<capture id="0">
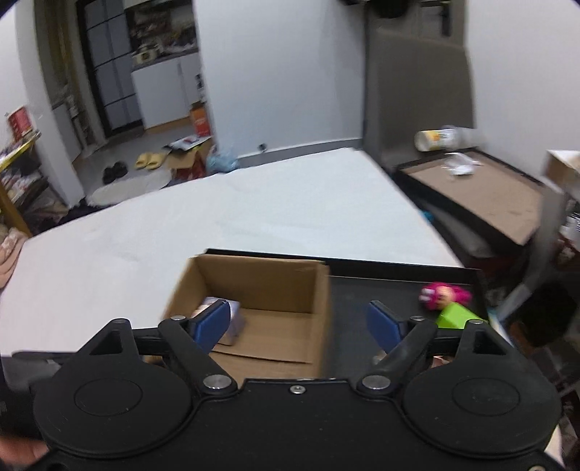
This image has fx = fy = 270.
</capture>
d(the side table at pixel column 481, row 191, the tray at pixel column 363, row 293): 0.471m
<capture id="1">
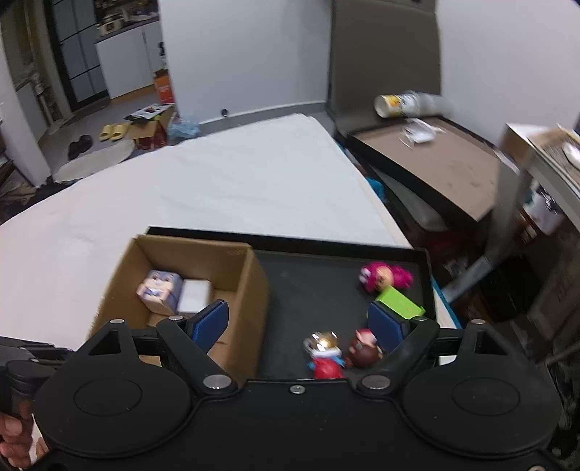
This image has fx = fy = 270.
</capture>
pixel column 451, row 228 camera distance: 0.440m
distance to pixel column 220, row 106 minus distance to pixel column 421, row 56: 0.745m
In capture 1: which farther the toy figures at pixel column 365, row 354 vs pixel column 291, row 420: the toy figures at pixel column 365, row 354
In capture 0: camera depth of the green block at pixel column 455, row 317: 0.266m
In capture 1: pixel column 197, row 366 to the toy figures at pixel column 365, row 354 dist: 0.244m
